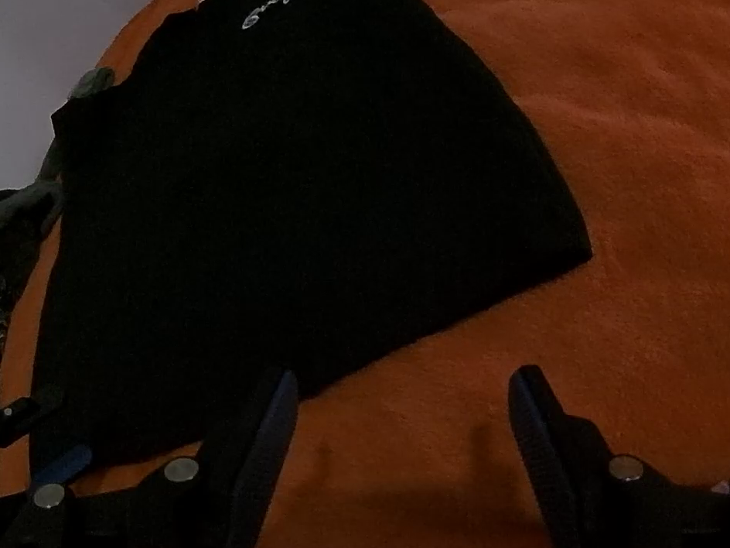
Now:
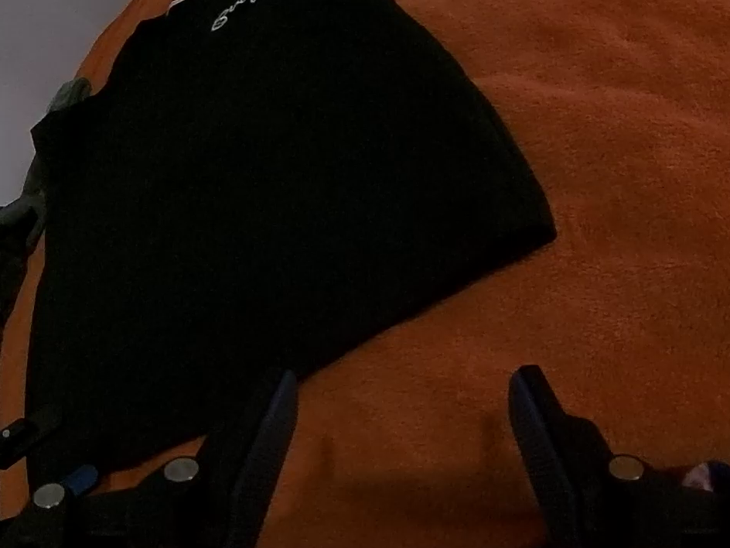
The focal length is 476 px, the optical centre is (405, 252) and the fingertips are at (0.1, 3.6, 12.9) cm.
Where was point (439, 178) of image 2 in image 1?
[480, 193]
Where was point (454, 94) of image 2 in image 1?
[495, 113]
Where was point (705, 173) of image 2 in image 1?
out of view
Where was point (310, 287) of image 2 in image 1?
[344, 292]
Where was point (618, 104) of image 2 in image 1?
[655, 134]
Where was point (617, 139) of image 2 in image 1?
[653, 168]
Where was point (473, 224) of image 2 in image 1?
[512, 241]
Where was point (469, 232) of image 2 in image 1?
[508, 249]
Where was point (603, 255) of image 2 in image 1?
[636, 280]
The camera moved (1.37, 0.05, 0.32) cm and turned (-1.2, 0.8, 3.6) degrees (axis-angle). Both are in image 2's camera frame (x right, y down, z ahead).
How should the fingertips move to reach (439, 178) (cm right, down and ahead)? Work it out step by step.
Same point in image 1: (480, 193)
Lens distortion: small
With the camera's turn undone = (480, 193) rotated by (1.2, -0.8, -3.6) degrees = (469, 179)
Parallax in x = 469 - 439 = 30 px
Pixels from centre = 469 - 405 = 64 px
Depth = (focal length * move right - pixels from centre * move ahead) / parallax = (476 * 1.37 - 64 * 0.32) / 30 = (652.12 - 20.48) / 30 = 631.64 / 30 = 21.1 cm
Right of the camera = (x - centre x) * depth / focal length = (439 - 405) * 21.1 / 476 = 1.5 cm
Down from the camera = (y - centre y) * depth / focal length = (178 - 252) * 21.1 / 476 = -3.3 cm
From the fingertips = (right, down, depth) - fingertips = (1.5, -3.3, 21.1) - (0.1, 3.6, 12.9) = (1.4, -6.9, 8.2) cm
Between the fingers? no
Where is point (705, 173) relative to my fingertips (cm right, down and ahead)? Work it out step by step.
Same point in image 1: out of view, so can't triangulate
Depth ≈ 16.0 cm
Right of the camera ≈ 11.9 cm
Down from the camera ≈ -3.1 cm
From the fingertips = (right, down, depth) - fingertips = (11.9, -3.1, 16.0) - (0.1, 3.6, 12.9) = (11.8, -6.7, 3.1) cm
Between the fingers? no
